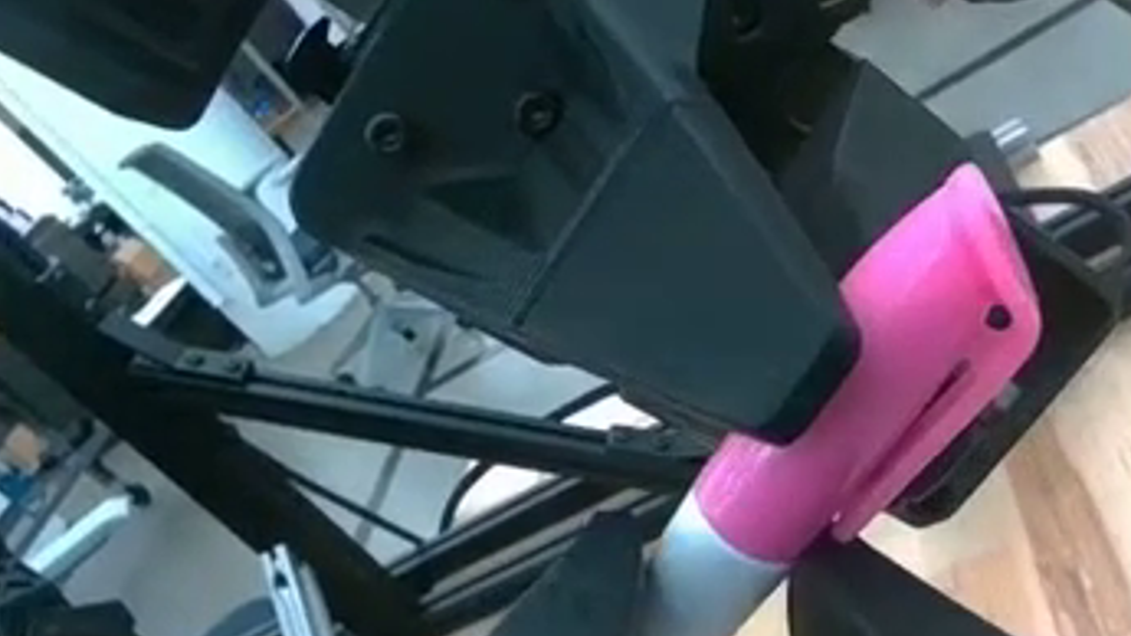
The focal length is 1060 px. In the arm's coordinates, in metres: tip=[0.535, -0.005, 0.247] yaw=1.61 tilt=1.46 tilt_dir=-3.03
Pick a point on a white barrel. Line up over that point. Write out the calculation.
White barrel: pixel (690, 591)
Spot straight below the gripper: (715, 549)
Error right in the picture ≈ -0.001 m
Error up in the picture ≈ -0.009 m
Picture right, in the arm's axes = (cos(yaw), sin(yaw)) = (cos(1.61), sin(1.61)) = (-0.039, 0.999)
Picture up, in the arm's axes = (-sin(yaw), cos(yaw)) = (-0.999, -0.039)
Move = error right * picture right + error up * picture up = -0.001 * (-0.039, 0.999) + (-0.009) * (-0.999, -0.039) = (0.009, -0.001) m
Goal = tip + move = (0.535, -0.005) + (0.009, -0.001) = (0.544, -0.006) m
Distance to move = sqrt(0.009^2 + (-0.001)^2) = 0.009 m
Already lined up (within 0.02 m)? 0.009 < 0.02, so yes
